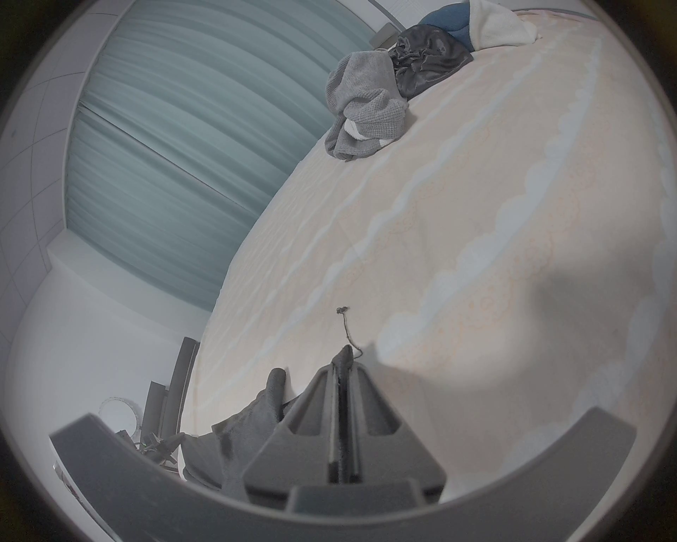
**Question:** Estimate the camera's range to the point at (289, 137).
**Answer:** Roughly 109.2 cm from the viewpoint.

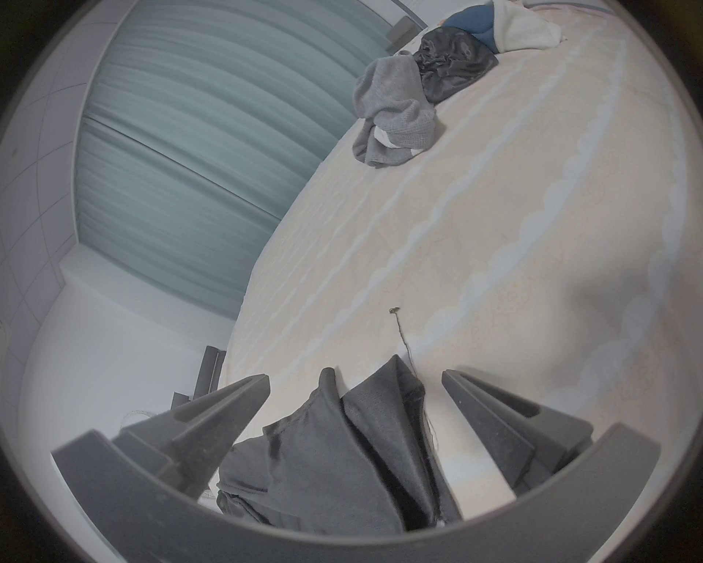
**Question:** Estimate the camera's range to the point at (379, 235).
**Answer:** Roughly 20.4 cm from the viewpoint.

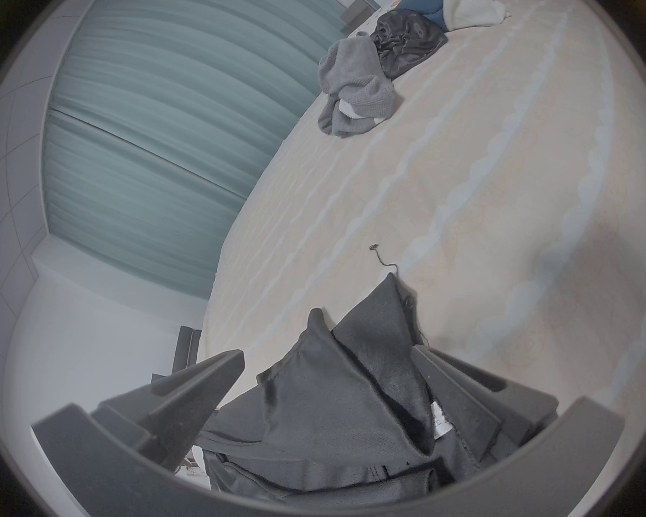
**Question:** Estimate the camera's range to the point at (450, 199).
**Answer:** Roughly 11.8 cm from the viewpoint.

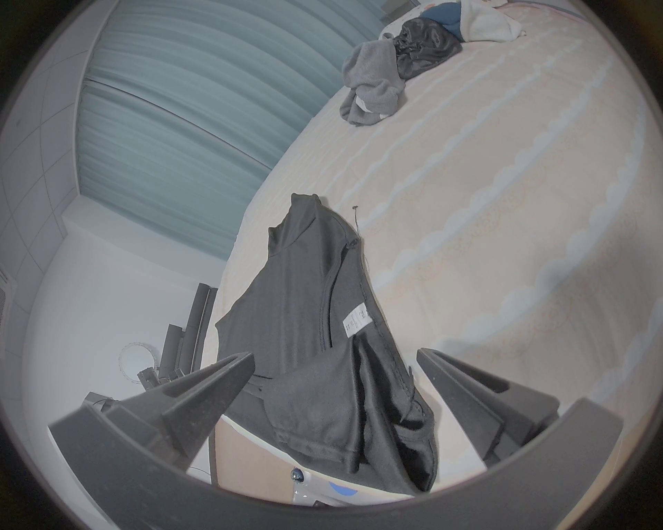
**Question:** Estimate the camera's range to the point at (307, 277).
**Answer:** Roughly 24.8 cm from the viewpoint.

